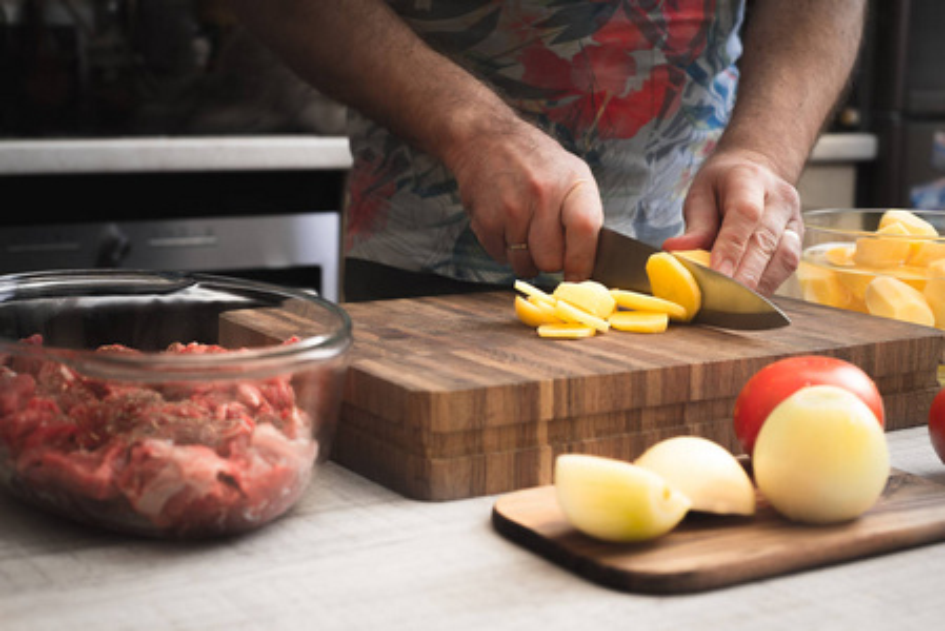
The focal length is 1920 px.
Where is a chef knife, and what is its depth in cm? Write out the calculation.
Location: (710, 282)
Opposite edges: (598, 251), (790, 322)
Apparent span = sqrt((790 - 598)^2 + (322 - 251)^2) = 205 px
Real span ≈ 16.0 cm
Depth = focal length * real span / apparent span = 1920 * 16.0 / 205 = 149.9 cm
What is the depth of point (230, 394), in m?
1.20
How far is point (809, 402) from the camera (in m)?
1.19
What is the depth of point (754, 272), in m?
1.63
